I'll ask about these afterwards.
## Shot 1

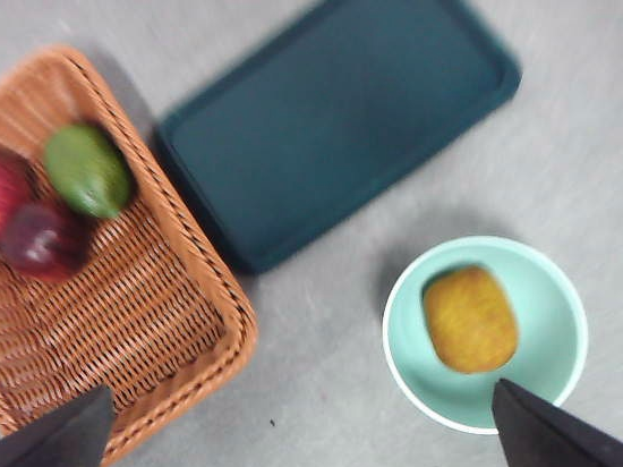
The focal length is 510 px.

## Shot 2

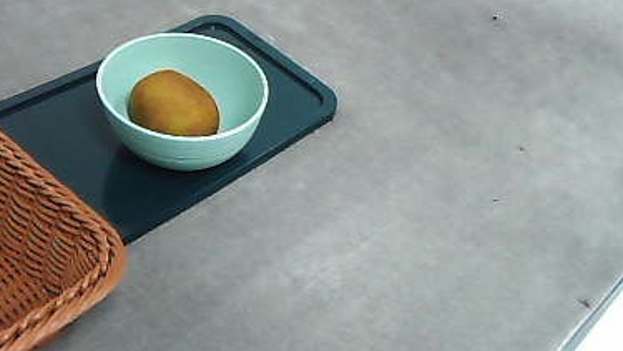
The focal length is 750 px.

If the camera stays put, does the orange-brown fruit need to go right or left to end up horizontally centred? right
